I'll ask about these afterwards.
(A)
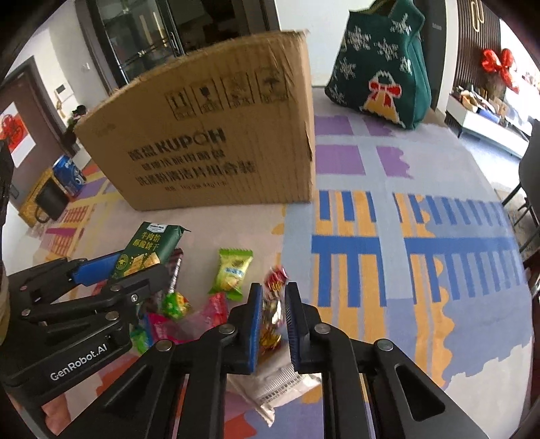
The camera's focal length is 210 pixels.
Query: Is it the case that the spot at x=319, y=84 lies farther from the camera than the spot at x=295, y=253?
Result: Yes.
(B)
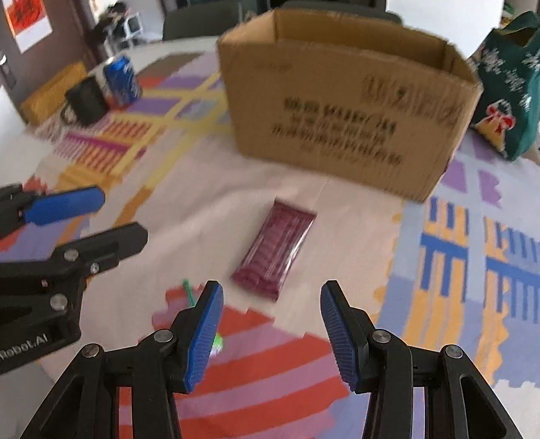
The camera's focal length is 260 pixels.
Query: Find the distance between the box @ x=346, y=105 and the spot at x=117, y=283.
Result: 281 millimetres.
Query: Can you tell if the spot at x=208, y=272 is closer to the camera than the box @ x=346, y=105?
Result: No.
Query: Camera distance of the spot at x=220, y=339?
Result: 193 millimetres.
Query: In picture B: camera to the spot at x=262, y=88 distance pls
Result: 217 millimetres.
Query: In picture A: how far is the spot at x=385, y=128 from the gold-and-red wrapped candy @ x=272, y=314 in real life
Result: 306 millimetres.
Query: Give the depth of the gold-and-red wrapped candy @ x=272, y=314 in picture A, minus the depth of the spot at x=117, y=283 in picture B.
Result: -105 millimetres.
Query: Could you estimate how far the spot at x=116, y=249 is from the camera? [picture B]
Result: 113 millimetres.
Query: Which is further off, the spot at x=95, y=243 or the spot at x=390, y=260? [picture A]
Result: The spot at x=95, y=243.
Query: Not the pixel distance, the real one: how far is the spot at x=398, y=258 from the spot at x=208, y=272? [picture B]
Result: 179 millimetres.
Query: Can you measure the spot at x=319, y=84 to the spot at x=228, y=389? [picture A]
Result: 586 millimetres.
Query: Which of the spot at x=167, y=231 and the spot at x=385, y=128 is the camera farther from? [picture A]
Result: The spot at x=385, y=128.
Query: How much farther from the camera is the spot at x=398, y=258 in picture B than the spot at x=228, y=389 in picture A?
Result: 101 millimetres.
